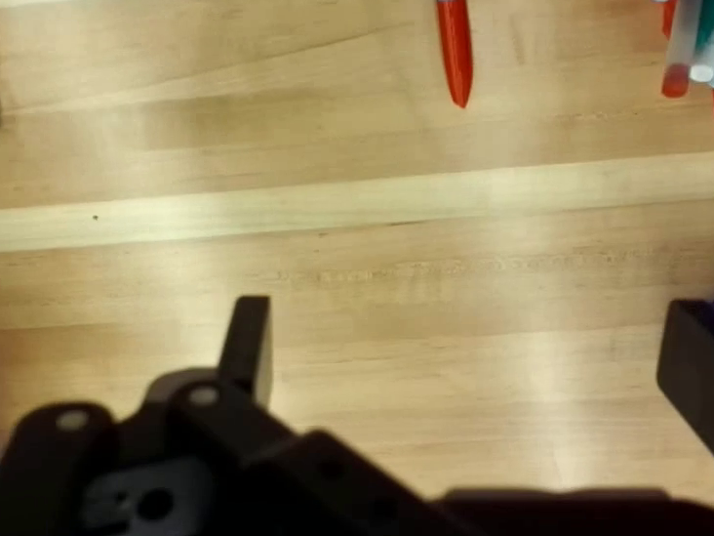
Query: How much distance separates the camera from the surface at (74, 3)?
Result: 13.2 inches
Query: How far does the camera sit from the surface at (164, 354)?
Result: 17.2 inches
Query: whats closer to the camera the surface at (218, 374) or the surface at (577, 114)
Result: The surface at (218, 374)
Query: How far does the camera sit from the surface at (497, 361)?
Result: 17.1 inches
